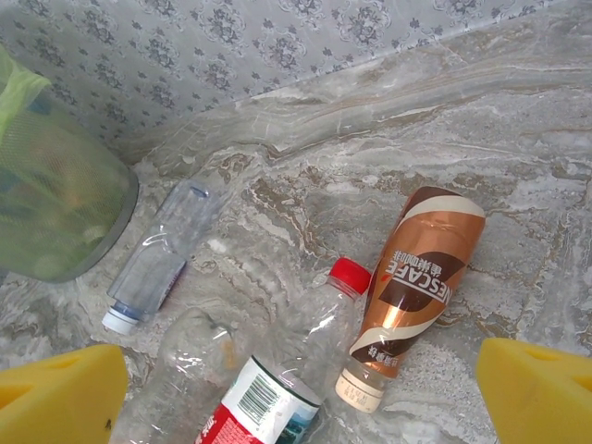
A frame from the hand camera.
the white cap at (116, 321) side relative to gripper (left/right) ... left
jaw tips to the white cap at (116, 321) forward along the tool axis ... 22 cm
